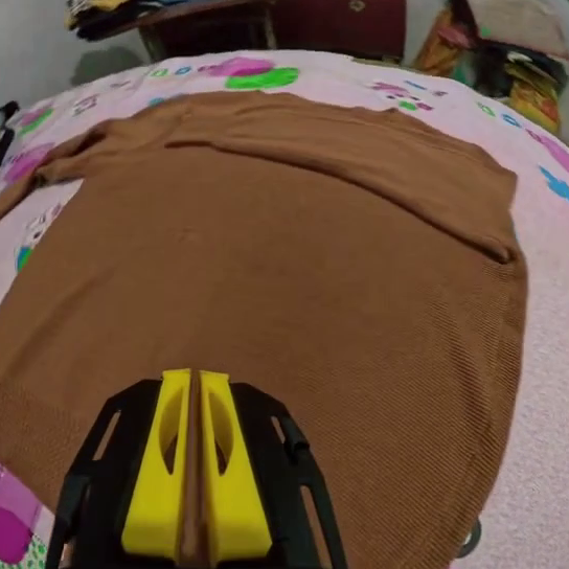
Query: Quick one: depth of the surface at <440, 475>?
Result: Approx. 14.7cm
Query: How far is the surface at <19, 333> from where the picture was taken?
Result: Approx. 18.6cm
Query: If you measured straight from the surface at <440, 475> to the surface at <232, 243> with a ruler, what would you get?
Result: Approx. 21.8cm
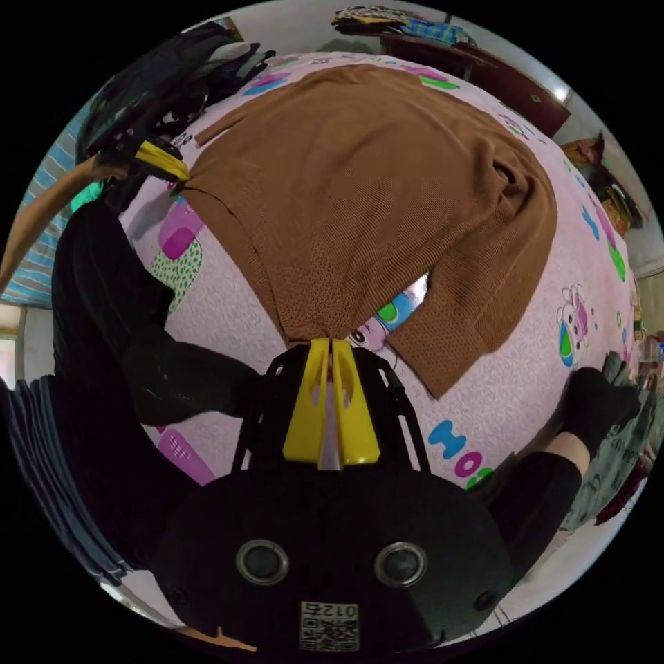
Query: Quick one: depth of the surface at <246, 287>?
Result: Approx. 18.8cm
Query: How far is the surface at <464, 353> from where the picture was taken?
Result: Approx. 15.2cm
Query: If you measured straight from the surface at <180, 432> to the surface at <358, 214> with a ruler, what would you get?
Result: Approx. 34.9cm
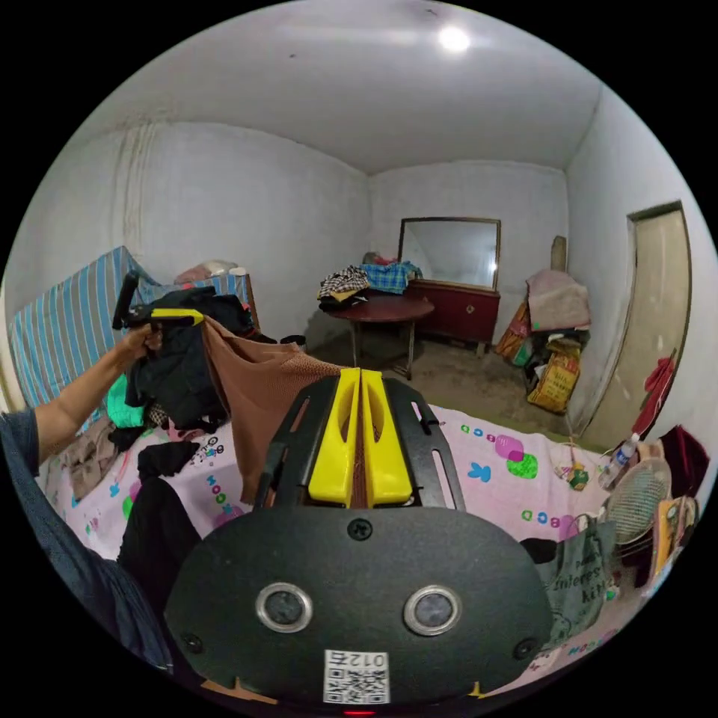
Query: Quick one: depth of the surface at <466, 261>?
Result: Approx. 255.2cm
Query: How far is the surface at <430, 262> from where the picture was taken?
Result: Approx. 283.7cm
Query: If you measured straight from the surface at <466, 261> to the surface at <314, 340> with a ruler, what would you get?
Result: Approx. 244.4cm
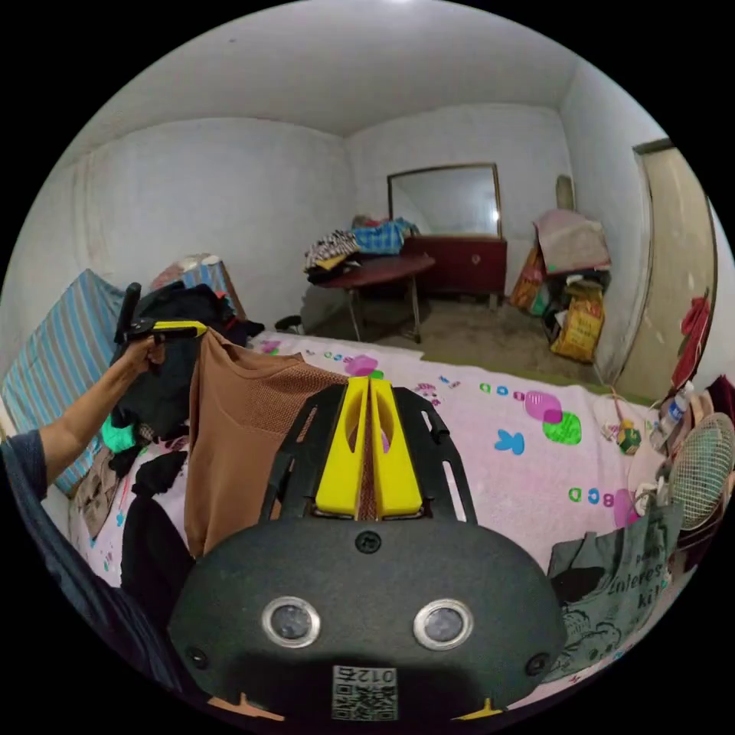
Query: Quick one: depth of the surface at <503, 297>?
Result: Approx. 248.6cm
Query: How far is the surface at <428, 347> from where the picture was taken?
Result: Approx. 192.7cm
Query: If you measured straight from the surface at <315, 356> to the surface at <206, 262> with a ruler, what would you get?
Result: Approx. 109.7cm
